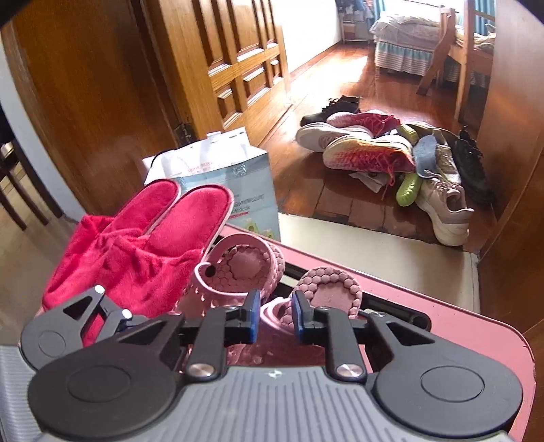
Would you say point (128,242) is behind point (95,138), depth-wise, from the camera's view? No.
Check: point (395,61) nearer than 30 inches to camera? No.
nearer the camera? point (361,238) or point (378,65) Point (361,238).
Point (323,173) and point (329,214): which one is nearer to the camera? Point (329,214).
